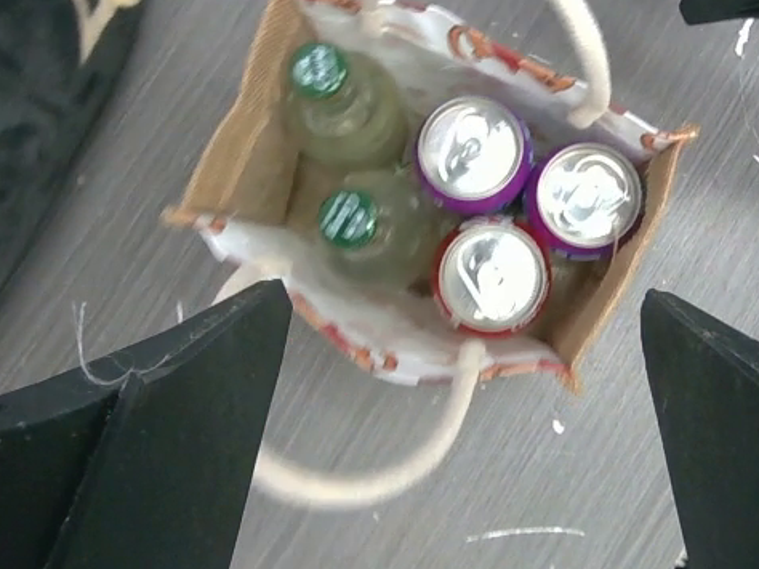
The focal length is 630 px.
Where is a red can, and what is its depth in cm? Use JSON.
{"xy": [492, 274], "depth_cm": 31.8}
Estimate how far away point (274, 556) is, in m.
0.416
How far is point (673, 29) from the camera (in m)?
0.453
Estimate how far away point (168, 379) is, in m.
0.090
